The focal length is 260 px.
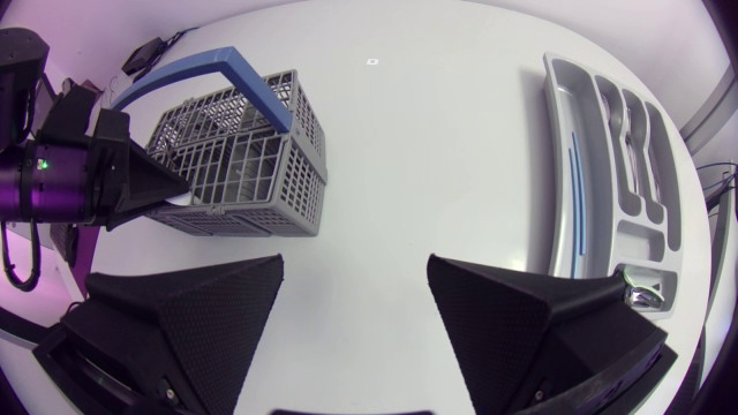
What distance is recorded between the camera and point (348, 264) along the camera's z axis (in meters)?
0.282

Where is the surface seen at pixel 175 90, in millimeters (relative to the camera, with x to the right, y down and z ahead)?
(-462, -263, 509)

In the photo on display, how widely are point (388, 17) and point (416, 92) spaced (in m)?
0.226

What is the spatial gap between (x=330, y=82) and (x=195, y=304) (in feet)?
1.306

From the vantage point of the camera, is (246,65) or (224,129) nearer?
(246,65)

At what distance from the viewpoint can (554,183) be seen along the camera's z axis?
26.5 centimetres

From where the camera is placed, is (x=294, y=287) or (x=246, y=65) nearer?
(x=246, y=65)

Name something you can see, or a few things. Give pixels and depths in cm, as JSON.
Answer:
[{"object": "organizer", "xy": [566, 173], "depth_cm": 22.0}, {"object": "blue strip", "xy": [575, 197], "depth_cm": 25.0}]

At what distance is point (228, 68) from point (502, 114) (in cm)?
33.2

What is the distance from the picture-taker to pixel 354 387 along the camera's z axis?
0.228 m

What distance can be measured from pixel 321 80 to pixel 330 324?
356 mm

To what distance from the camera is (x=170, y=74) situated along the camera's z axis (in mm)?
137

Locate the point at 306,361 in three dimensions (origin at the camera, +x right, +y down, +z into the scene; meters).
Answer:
(-0.058, 0.188, 0.248)

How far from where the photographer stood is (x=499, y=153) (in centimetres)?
29.4

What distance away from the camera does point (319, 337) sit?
25.7 cm

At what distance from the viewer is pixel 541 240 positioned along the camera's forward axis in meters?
0.246

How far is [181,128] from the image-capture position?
9.89 inches

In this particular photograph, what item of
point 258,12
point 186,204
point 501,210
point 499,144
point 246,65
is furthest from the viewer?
point 258,12
